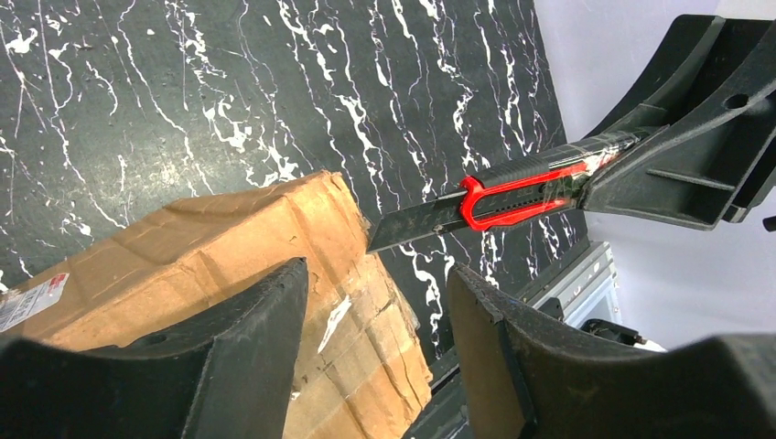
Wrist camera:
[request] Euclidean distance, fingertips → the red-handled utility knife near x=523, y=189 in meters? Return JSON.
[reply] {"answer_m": 0.086}
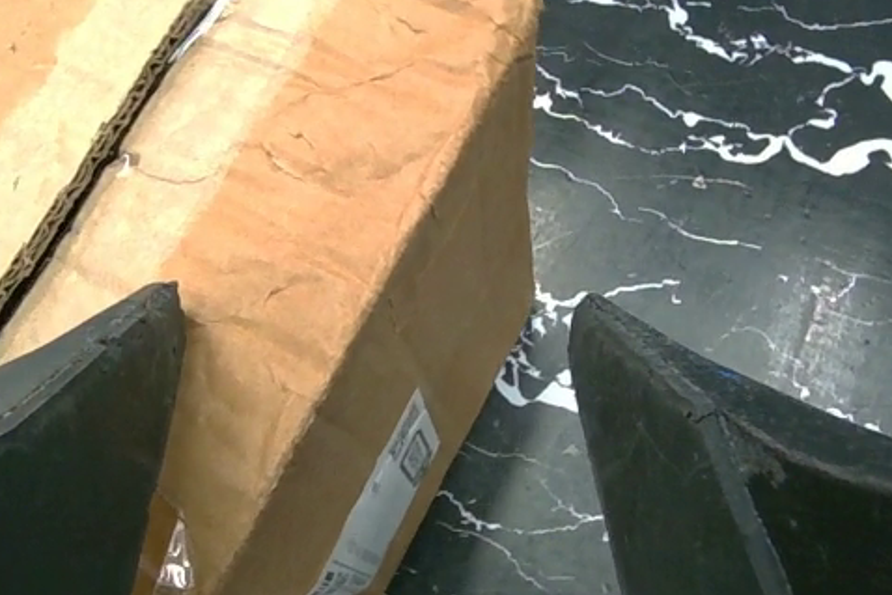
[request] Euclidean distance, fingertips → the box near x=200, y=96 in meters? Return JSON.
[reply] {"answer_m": 0.054}
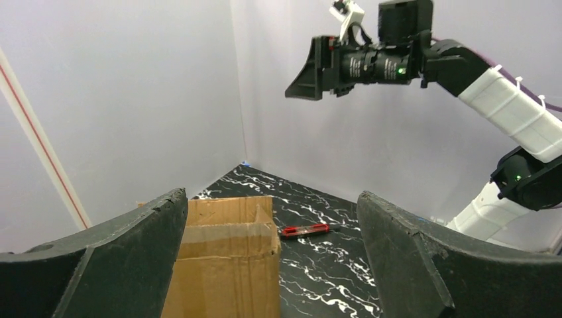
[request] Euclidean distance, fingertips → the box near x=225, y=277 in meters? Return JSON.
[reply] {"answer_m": 0.434}
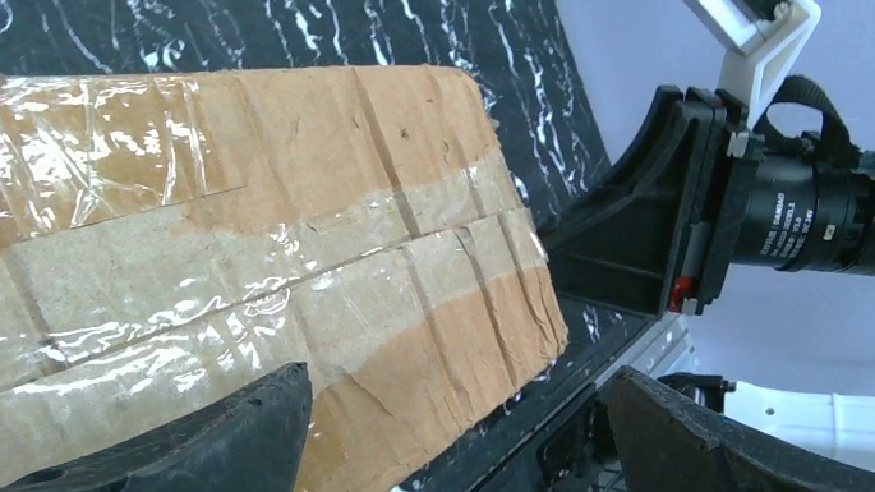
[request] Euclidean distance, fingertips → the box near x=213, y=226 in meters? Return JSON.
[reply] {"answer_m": 0.076}
